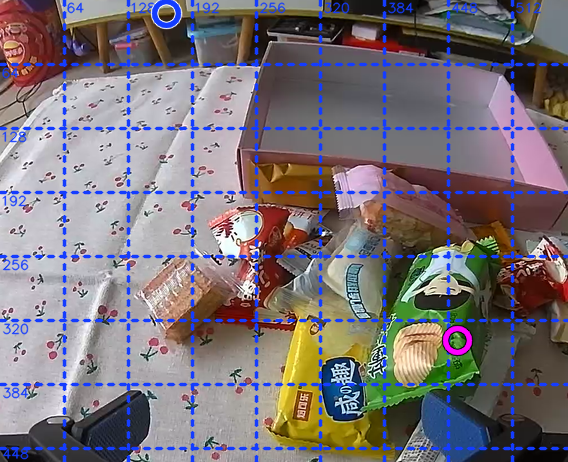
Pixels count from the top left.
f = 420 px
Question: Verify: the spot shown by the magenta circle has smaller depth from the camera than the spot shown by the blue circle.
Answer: Yes.

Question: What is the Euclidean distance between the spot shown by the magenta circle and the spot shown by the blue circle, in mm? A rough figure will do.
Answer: The segment joining the spot shown by the magenta circle and the spot shown by the blue circle has a length of 1164 mm.

